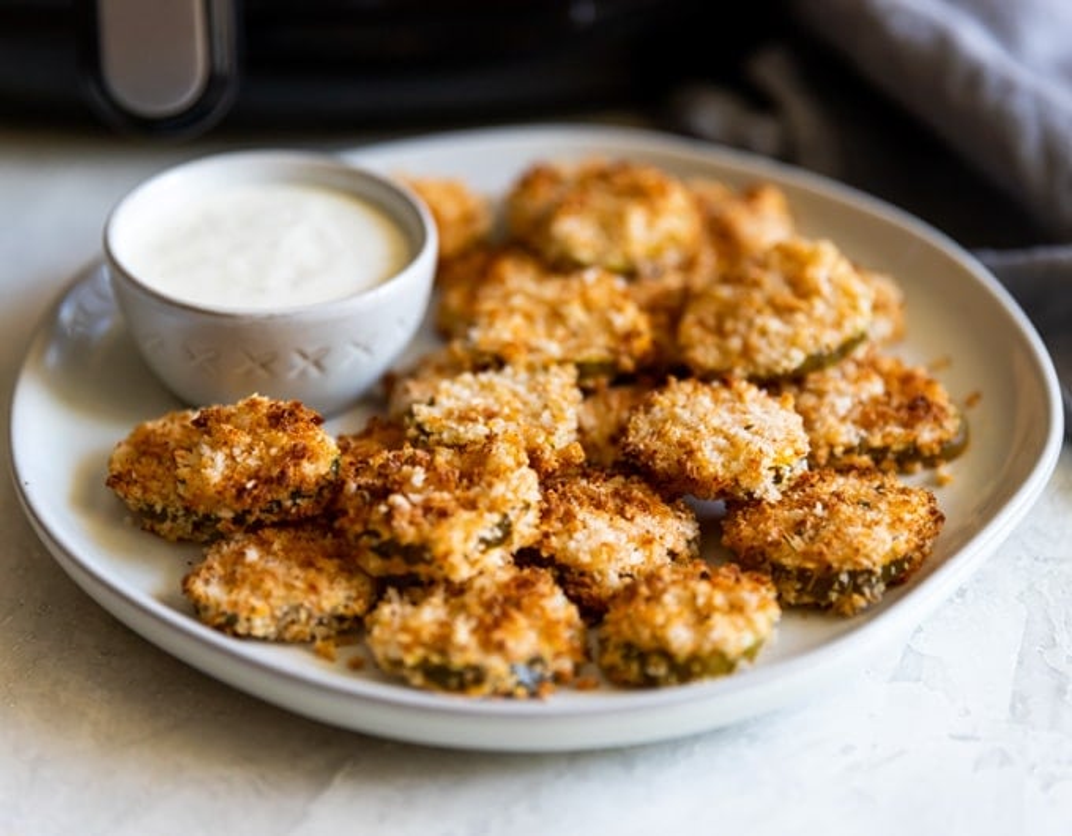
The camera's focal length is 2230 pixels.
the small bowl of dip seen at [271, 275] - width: 3.2 inches
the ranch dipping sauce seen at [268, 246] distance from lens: 22.7 inches
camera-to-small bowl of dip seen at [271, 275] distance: 22.3 inches
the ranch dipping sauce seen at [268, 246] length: 2.9 inches
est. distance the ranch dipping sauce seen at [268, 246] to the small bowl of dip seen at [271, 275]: 0.6 inches
